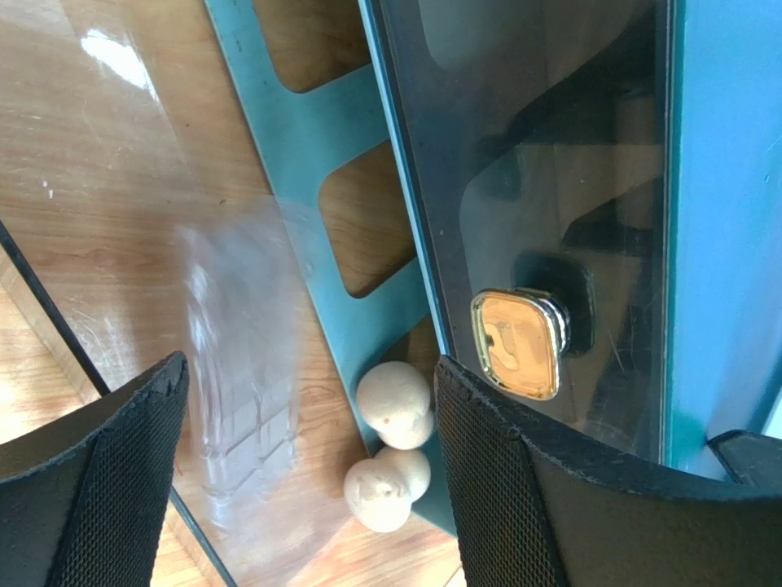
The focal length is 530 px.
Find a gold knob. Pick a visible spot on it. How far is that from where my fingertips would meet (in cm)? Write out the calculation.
Where the fingertips would meet: pixel (311, 366), depth ≈ 14.9 cm
Gold knob: pixel (516, 345), depth ≈ 16.1 cm
Ahead = object depth - fingertip depth = 16.1 - 14.9 = 1.2 cm
Right of the fingertips ≈ 6.3 cm
Down from the fingertips ≈ -0.5 cm
Total distance = √(ahead² + right² + down²) = √(1.2² + 6.3² + (-0.5)²) = 6.4 cm
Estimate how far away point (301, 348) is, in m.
0.272
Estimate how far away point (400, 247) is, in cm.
29.9
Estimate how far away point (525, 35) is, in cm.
12.8
